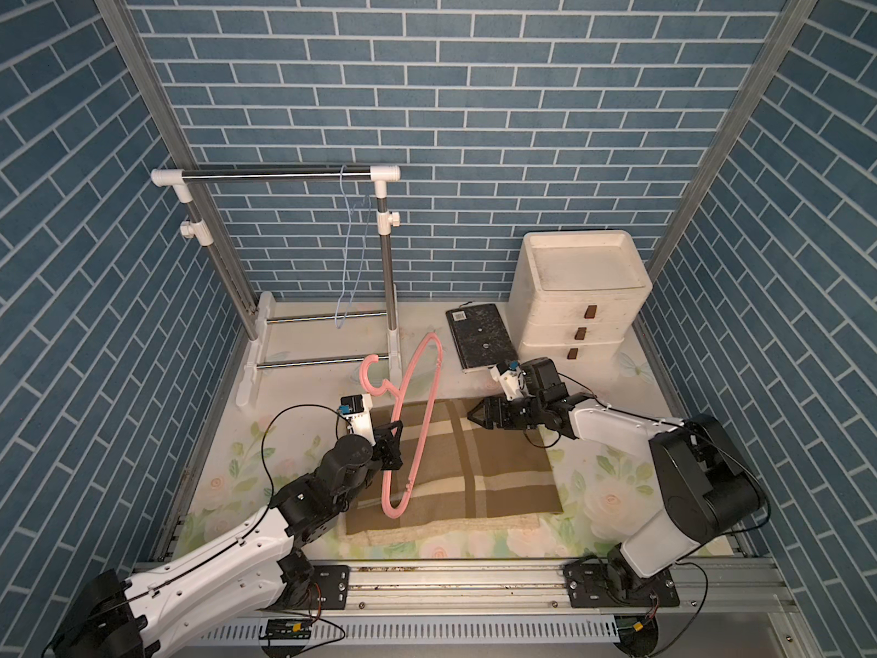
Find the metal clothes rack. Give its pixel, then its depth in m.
(257, 317), 1.132 m
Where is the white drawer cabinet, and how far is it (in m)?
(576, 295), 0.904 m
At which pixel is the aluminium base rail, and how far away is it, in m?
(364, 610), 0.732 m
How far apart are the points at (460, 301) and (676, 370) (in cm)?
62.5
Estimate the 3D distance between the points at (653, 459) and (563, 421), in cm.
19.6
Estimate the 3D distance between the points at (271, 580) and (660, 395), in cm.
96.3
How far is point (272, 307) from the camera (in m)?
1.190
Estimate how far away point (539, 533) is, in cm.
81.5
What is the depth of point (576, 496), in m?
0.866
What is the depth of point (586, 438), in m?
0.652
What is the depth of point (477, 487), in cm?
83.6
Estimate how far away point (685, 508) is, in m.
0.477
